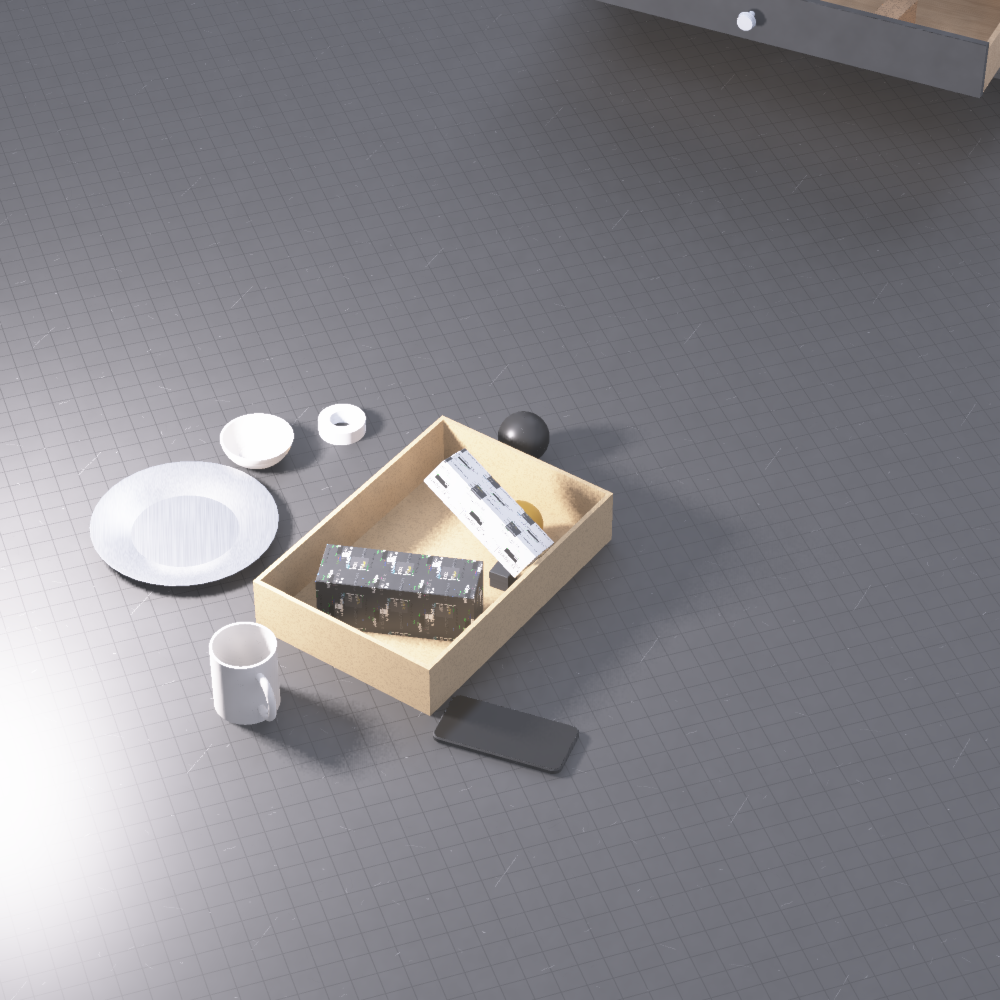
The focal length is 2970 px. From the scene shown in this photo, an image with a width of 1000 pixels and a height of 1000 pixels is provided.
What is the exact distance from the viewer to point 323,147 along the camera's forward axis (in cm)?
433.9

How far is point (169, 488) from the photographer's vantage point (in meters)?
3.75

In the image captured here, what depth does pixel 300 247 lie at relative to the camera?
415.3 centimetres

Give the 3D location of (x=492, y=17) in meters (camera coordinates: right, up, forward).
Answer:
(-0.012, 0.749, 4.608)

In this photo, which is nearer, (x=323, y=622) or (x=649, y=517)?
(x=323, y=622)

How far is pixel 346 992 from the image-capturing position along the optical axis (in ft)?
10.33

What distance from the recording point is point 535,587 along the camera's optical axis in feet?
11.68

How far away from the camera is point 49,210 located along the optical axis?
166.16 inches

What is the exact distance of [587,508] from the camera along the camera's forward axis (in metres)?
3.68

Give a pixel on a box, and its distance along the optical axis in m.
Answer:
(489, 512), 3.545 m

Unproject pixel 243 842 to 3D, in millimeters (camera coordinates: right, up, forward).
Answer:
(-286, -382, 3309)

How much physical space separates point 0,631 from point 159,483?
0.31 m

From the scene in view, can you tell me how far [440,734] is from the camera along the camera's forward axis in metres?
3.42

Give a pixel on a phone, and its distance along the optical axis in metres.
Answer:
(506,734), 3.424 metres

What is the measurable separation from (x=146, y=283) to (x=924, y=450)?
1.09 m

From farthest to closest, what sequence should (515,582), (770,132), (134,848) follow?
(770,132) > (515,582) > (134,848)

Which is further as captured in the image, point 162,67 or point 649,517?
point 162,67

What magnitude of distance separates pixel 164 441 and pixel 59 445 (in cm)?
13.5

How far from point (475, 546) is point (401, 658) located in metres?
0.29
